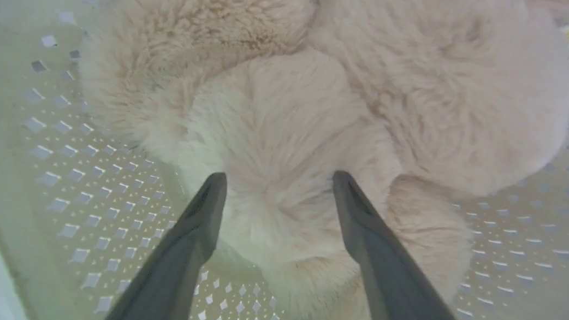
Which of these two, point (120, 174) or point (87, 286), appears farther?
point (120, 174)

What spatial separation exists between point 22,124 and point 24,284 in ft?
0.226

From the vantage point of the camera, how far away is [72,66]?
0.134 meters

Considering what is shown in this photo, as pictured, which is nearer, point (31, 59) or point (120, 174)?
point (31, 59)

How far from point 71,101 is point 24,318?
0.333 ft

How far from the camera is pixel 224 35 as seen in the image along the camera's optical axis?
12.5 centimetres

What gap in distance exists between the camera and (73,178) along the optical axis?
5.34 inches

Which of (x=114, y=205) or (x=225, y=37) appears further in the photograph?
(x=114, y=205)

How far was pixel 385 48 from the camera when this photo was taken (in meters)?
0.111

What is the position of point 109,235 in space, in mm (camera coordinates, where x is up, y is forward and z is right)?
(-41, 144, -96)

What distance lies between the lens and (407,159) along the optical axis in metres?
0.119

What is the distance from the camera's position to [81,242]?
0.419 feet

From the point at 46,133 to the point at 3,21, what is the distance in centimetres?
5.0

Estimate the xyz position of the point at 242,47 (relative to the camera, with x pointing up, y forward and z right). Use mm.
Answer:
(54, 127, -20)

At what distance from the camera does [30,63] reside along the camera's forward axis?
0.117m

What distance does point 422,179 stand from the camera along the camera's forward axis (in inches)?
4.89

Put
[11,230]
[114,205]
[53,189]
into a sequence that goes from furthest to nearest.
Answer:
[114,205] → [53,189] → [11,230]

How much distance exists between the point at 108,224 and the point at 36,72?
0.271 feet

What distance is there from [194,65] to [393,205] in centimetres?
11.5

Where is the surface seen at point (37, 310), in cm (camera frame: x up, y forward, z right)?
(-5.9, 9.9, -9.6)

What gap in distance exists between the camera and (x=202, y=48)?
0.415ft

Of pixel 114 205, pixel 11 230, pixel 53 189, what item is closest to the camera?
pixel 11 230

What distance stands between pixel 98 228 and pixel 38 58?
87mm
